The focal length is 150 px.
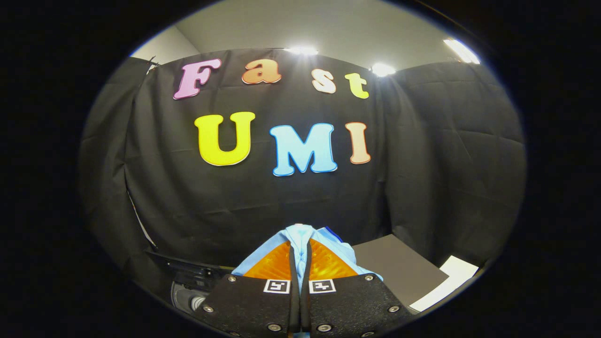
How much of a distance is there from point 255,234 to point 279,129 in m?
0.700

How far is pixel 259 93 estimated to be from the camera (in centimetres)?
72.8

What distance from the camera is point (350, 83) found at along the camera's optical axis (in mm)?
914

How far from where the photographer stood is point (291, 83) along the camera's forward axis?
77.8 cm

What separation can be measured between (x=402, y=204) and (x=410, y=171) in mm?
286

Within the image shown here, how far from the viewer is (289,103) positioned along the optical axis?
796 mm

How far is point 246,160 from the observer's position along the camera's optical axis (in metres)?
0.769

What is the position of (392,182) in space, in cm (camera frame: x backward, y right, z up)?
(-100.2, 65.0, -6.0)

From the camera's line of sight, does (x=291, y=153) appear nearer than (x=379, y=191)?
Yes

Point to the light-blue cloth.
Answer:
[301, 237]

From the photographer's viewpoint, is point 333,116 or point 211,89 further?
point 333,116

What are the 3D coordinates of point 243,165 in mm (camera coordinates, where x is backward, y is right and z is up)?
(-766, -321, 56)

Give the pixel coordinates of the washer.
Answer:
[188, 287]

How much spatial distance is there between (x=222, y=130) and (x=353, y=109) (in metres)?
0.844

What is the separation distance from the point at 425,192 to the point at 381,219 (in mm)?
480

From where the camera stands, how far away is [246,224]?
0.791 meters

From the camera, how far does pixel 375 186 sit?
1.046m

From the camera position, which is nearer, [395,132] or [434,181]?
[434,181]

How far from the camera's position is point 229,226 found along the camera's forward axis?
2.471ft
